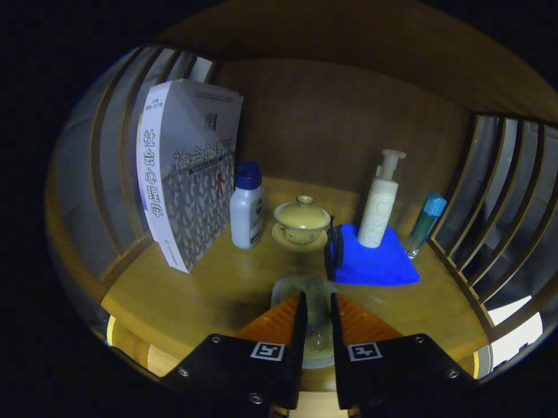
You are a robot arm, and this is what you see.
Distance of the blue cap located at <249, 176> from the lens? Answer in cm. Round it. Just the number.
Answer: 23
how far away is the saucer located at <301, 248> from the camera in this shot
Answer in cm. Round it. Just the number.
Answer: 27
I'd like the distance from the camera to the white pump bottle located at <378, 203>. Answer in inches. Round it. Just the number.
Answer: 10
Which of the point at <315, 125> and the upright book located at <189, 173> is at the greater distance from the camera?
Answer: point at <315, 125>
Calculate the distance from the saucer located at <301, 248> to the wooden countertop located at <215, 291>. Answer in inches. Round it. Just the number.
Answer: 5
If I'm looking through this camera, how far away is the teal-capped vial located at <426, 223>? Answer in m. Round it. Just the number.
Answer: 0.23
